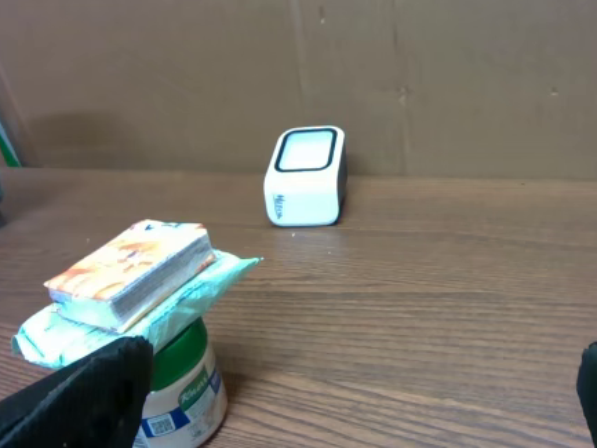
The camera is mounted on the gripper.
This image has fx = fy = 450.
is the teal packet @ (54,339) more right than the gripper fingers No.
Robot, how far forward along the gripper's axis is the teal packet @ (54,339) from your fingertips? About 108mm.
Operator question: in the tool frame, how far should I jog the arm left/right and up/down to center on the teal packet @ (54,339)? 165mm to the left and 93mm down.
